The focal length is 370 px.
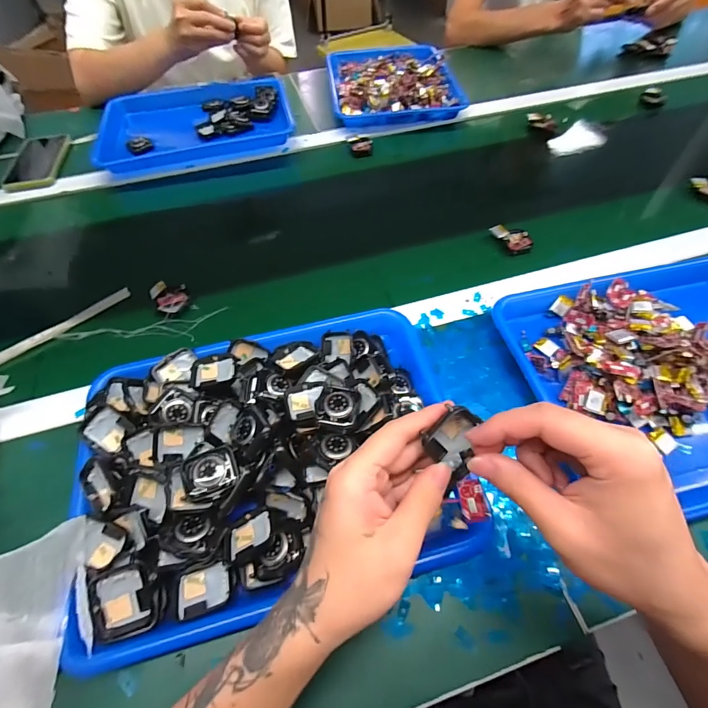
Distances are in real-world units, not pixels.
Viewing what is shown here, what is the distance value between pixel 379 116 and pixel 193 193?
40.0 centimetres

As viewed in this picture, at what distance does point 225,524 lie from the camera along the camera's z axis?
0.294 m

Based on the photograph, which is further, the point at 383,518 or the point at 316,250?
the point at 316,250

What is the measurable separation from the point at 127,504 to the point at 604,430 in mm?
342

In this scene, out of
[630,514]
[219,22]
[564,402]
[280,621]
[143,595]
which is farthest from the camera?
[219,22]

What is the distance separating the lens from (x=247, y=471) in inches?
11.79

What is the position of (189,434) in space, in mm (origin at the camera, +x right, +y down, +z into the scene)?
(-146, 71, 331)

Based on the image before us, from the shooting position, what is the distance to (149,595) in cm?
27.4

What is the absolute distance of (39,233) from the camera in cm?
71.0

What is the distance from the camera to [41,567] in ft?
0.861

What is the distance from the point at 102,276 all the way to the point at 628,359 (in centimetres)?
101.7

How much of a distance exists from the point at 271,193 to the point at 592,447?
1004 mm

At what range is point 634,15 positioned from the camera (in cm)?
74.8

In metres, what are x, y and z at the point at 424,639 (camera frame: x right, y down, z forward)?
(0.053, 0.215, 0.280)

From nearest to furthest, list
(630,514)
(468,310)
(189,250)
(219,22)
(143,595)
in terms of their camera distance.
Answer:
(630,514)
(143,595)
(468,310)
(219,22)
(189,250)

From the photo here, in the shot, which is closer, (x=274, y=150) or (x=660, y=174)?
(x=274, y=150)

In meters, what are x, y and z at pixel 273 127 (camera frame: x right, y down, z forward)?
(-0.143, -0.402, 0.661)

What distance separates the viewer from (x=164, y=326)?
441mm

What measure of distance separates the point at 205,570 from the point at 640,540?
11.46 inches

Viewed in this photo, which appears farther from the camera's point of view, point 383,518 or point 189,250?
point 189,250

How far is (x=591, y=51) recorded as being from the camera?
1.027 metres

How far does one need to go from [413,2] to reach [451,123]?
201.8 cm

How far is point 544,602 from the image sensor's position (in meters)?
0.292
